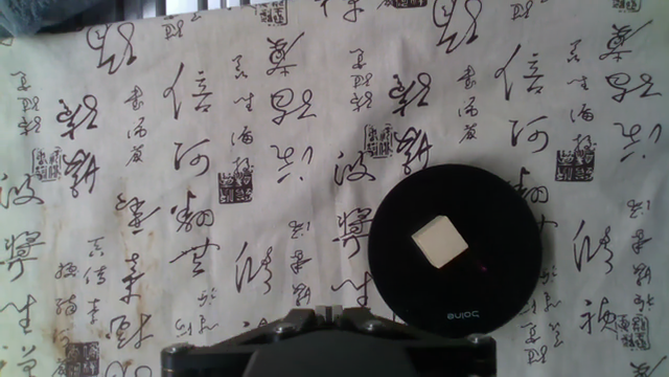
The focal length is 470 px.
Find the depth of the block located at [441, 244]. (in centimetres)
Its depth is about 38.1 centimetres.
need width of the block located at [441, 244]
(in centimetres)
Maybe 3.2 centimetres.
